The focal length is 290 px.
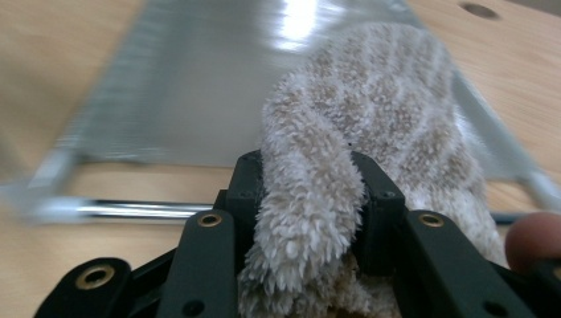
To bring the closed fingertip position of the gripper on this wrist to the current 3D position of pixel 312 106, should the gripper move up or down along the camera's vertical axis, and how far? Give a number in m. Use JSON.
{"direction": "up", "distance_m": 0.025}

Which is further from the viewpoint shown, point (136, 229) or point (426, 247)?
point (136, 229)

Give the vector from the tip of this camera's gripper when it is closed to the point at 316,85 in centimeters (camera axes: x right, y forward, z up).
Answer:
(0.6, 0.2, 3.6)

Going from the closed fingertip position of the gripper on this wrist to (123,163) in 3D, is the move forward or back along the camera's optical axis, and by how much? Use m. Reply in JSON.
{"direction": "forward", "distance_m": 0.036}

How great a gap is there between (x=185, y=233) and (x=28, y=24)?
25.7 cm

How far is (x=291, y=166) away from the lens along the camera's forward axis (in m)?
0.082

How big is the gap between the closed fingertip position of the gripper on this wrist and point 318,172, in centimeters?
3.3

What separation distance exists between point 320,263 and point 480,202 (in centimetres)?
7.1

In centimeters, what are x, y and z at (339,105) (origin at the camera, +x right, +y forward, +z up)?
(2.2, 10.6, 2.0)

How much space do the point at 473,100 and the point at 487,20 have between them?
7.98 inches

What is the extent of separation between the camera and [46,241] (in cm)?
11.8

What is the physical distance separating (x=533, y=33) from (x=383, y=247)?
16.60 inches

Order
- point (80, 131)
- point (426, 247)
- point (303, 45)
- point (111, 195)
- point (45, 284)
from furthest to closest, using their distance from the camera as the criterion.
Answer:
point (303, 45)
point (80, 131)
point (111, 195)
point (45, 284)
point (426, 247)

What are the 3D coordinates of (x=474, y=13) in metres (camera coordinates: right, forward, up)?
(0.247, 0.363, 0.184)

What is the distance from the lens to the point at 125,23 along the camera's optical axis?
0.781 ft

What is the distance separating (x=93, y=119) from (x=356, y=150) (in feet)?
0.491

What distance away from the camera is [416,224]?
2.72 inches

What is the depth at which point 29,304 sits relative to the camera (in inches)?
4.09

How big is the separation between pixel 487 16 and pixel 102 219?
466mm

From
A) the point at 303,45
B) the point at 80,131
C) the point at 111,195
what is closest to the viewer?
the point at 111,195

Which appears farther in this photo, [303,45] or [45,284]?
[303,45]

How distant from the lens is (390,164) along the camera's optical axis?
10.5 cm

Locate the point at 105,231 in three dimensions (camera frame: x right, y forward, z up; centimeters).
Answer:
(-7.6, 12.4, -3.2)

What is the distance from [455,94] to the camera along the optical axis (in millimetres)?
232

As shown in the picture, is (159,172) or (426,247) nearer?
(426,247)

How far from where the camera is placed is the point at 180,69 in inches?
8.14

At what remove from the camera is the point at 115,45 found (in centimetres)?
21.5
